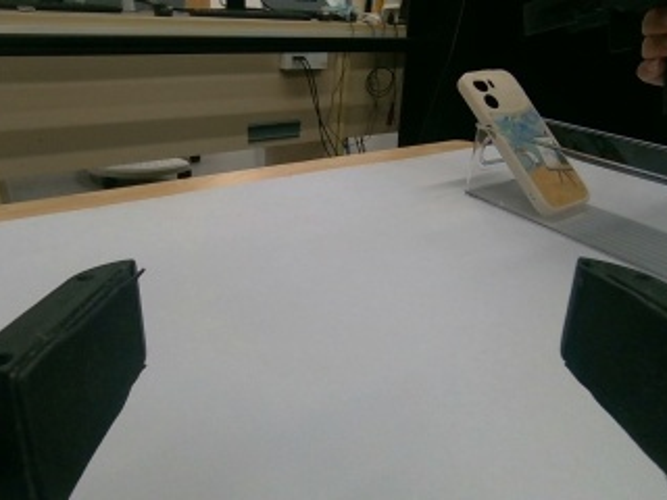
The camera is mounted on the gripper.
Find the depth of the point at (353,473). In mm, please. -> 186
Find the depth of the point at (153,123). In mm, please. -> 1390
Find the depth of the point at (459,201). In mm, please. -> 471
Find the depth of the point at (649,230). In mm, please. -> 428
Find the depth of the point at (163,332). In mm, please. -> 254
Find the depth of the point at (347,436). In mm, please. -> 202
